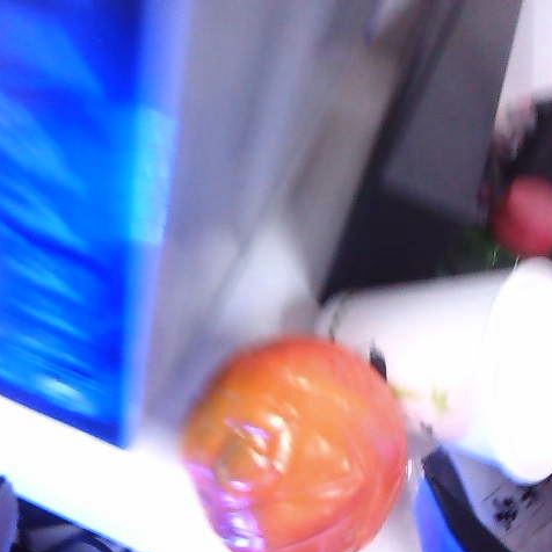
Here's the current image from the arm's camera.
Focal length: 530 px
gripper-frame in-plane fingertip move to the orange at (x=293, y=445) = 1.6 cm right; 4.2 cm down
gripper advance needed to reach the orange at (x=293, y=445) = 4.4 cm
